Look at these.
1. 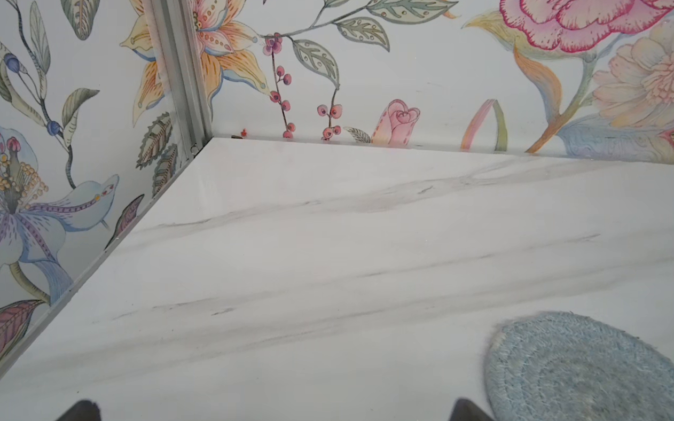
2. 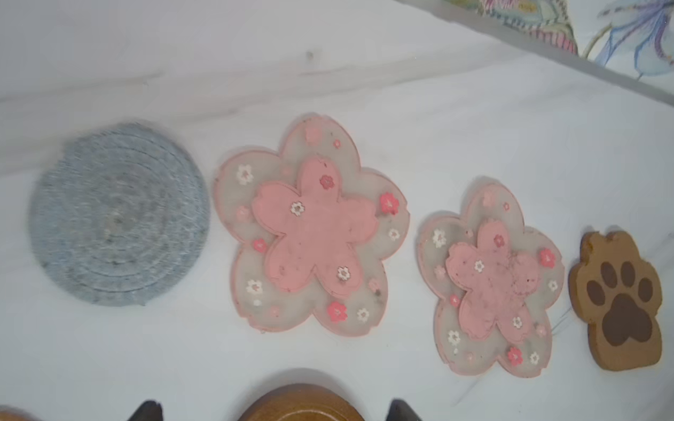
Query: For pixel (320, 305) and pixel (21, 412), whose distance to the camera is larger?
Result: pixel (320, 305)
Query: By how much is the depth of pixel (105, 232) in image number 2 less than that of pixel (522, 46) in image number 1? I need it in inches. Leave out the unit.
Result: 9.1
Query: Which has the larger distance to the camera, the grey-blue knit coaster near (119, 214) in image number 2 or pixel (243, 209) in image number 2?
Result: pixel (243, 209) in image number 2
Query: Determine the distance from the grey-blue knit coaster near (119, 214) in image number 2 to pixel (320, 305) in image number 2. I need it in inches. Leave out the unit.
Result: 5.8
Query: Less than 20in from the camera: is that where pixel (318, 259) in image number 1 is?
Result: Yes
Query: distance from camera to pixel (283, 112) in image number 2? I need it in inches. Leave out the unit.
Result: 10.8
